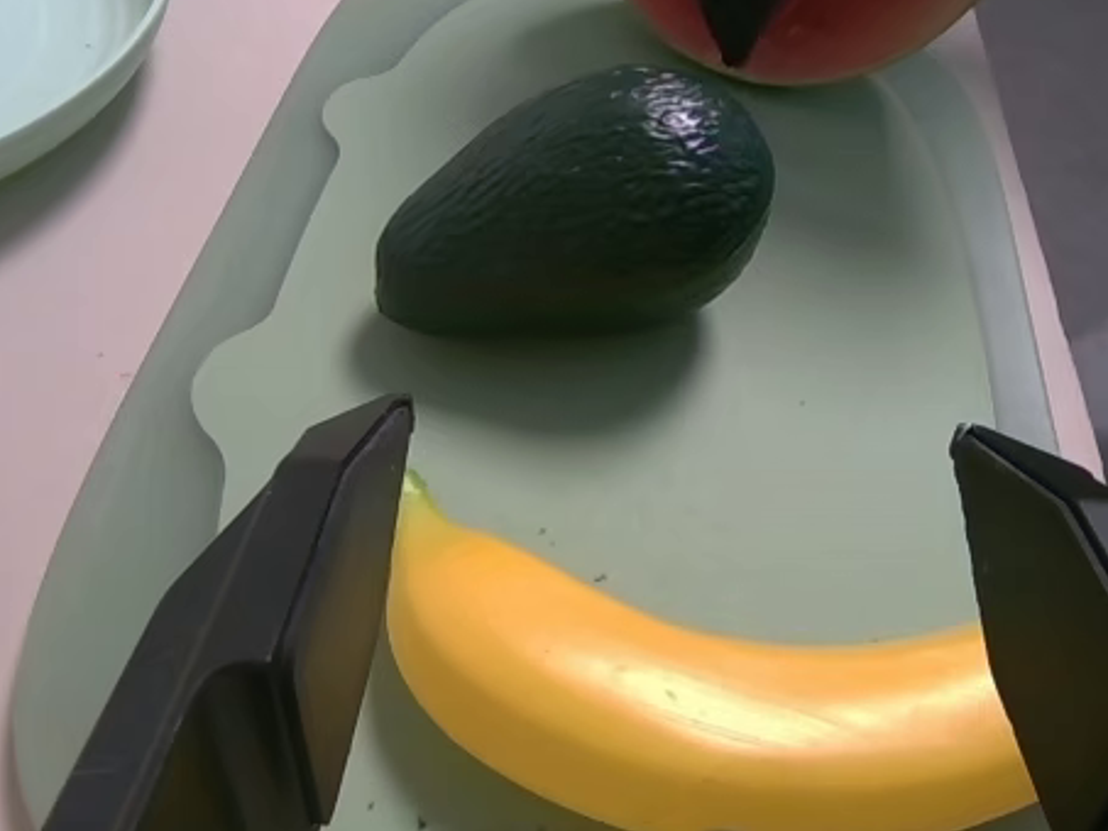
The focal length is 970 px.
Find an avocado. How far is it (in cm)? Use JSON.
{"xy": [607, 206], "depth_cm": 20.7}
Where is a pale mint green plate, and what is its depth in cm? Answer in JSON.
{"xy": [742, 463], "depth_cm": 23.5}
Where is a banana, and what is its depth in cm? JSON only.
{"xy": [666, 732], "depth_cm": 16.8}
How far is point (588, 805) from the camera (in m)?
0.168
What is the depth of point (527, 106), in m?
0.218
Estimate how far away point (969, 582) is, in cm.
22.3
